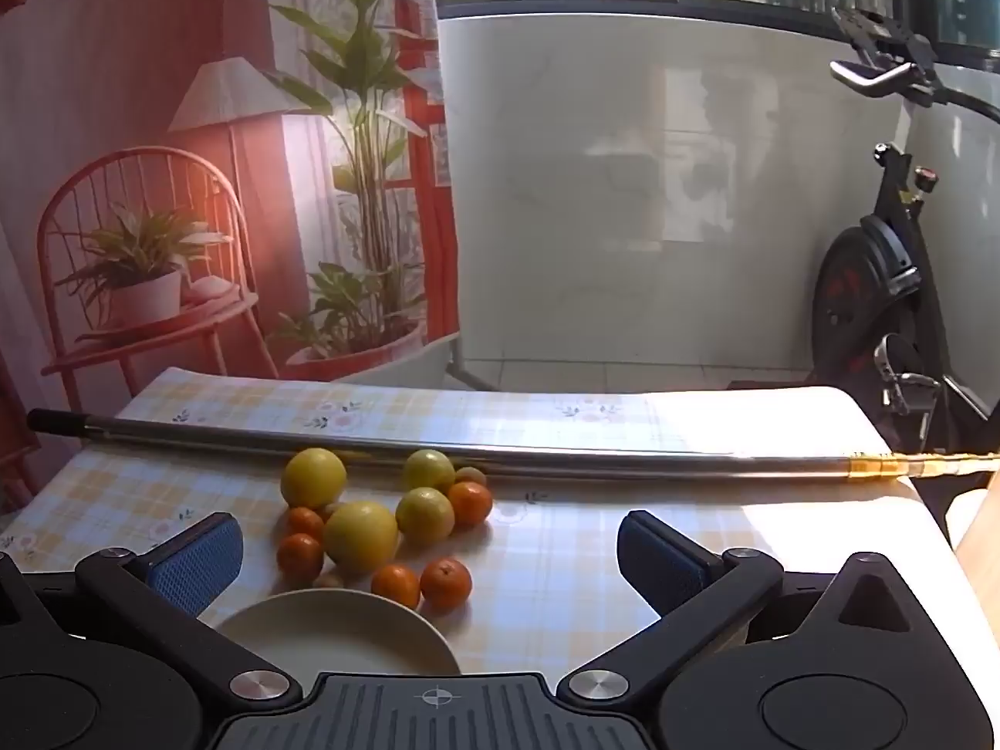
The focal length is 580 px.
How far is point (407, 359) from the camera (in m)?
1.395
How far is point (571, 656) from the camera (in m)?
0.356
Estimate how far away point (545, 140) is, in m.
1.371
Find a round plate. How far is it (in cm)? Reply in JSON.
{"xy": [339, 630], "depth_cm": 38.5}
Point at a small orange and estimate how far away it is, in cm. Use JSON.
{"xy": [394, 582], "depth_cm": 39.6}
